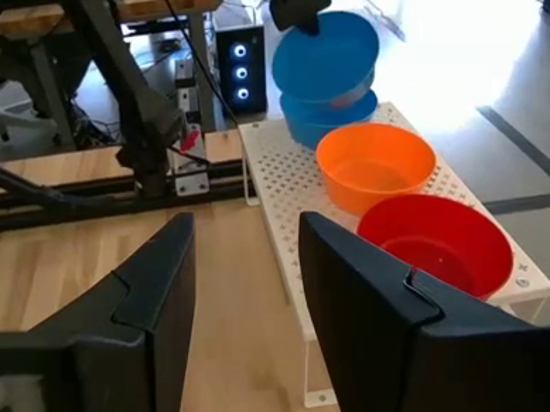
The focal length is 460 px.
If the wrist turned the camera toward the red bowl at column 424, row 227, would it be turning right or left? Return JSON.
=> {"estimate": "right"}
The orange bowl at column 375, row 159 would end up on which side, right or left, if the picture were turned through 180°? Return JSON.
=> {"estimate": "left"}
